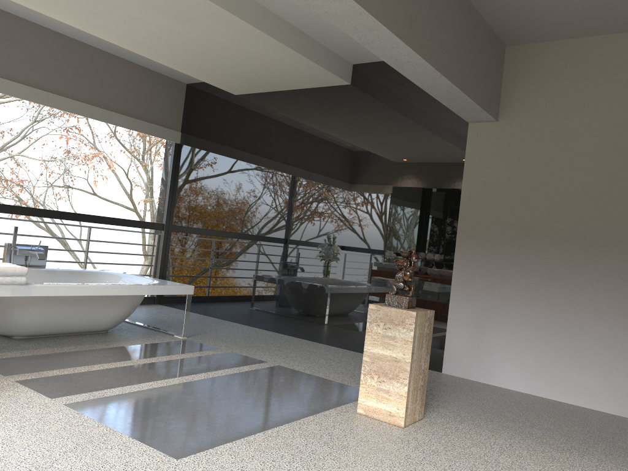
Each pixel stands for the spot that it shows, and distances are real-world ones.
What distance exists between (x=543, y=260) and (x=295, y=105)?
3.20m

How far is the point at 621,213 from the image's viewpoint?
4.26 m

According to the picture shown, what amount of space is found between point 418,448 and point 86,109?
5.22 metres

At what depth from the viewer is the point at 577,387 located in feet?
14.2

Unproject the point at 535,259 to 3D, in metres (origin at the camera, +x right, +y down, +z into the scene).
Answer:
(1.87, 0.25, 4.59)

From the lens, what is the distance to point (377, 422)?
130 inches

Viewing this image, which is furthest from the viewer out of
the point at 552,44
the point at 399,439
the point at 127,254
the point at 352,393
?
the point at 127,254

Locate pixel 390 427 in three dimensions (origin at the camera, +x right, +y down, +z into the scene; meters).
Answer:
(0.46, 1.18, 3.24)

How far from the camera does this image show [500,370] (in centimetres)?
468

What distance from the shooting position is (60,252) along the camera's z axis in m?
7.52

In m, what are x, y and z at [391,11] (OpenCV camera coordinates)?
(0.45, -1.27, 3.16)

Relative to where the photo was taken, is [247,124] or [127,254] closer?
[247,124]

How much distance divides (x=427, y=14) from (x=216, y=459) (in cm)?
292

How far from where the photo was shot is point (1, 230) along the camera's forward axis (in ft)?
22.4

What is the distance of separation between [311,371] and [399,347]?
1334 mm

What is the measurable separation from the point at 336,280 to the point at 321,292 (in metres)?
0.23

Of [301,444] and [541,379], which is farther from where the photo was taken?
[541,379]

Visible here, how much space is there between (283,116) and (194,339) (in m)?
2.73

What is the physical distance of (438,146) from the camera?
204 inches

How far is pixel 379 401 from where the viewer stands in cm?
335

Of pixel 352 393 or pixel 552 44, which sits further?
pixel 552 44

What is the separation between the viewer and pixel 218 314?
6.64 m

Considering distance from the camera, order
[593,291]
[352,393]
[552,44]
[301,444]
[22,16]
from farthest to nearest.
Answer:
[22,16] > [552,44] > [593,291] > [352,393] > [301,444]
